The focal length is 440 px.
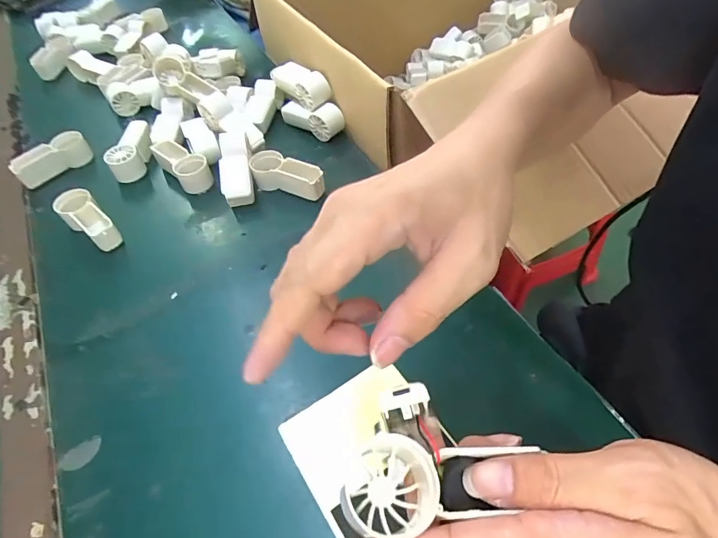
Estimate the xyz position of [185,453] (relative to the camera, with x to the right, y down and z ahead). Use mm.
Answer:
(-136, 145, 342)

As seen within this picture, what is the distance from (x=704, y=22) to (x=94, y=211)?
550mm

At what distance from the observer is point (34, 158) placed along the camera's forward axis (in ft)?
1.868

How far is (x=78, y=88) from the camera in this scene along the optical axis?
760 mm

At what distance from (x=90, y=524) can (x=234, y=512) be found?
10.5 cm

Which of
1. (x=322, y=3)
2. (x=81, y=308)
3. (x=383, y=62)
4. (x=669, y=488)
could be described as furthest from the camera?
(x=383, y=62)

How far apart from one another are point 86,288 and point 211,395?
0.206 metres

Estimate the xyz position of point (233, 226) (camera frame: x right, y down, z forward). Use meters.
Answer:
(-0.144, -0.049, 0.499)

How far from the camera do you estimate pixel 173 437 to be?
350mm

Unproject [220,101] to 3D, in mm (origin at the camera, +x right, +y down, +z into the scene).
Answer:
(-179, -217, 565)

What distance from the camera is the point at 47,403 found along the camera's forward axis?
0.378 metres

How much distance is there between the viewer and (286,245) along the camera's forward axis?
47.0 cm

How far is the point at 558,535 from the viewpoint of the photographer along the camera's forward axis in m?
0.163

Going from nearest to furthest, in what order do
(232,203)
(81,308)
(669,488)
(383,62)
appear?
(669,488), (81,308), (232,203), (383,62)

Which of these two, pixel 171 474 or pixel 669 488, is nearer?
pixel 669 488

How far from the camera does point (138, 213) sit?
1.704 ft

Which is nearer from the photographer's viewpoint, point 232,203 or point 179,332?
point 179,332

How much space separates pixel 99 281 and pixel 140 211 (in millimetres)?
101

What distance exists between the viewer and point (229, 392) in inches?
14.63

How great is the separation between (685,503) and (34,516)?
40.6cm

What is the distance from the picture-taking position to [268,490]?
328mm

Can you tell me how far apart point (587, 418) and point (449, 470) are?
0.681 ft

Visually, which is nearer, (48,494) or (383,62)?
(48,494)
